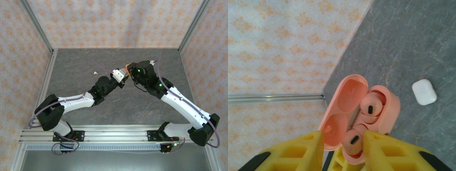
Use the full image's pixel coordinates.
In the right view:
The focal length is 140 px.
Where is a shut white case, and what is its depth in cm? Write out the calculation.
Location: (424, 92)
Endpoints: (419, 80), (429, 103)
Span in pixels = sqrt((429 - 419)**2 + (103 - 80)**2) = 25 px
Physical span ~ 5.9 cm
Distance = focal length * physical span / span in pixels = 140 * 5.9 / 25 = 33.0 cm
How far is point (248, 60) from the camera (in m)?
0.578
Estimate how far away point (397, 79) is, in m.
0.414
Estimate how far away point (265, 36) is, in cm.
51.6
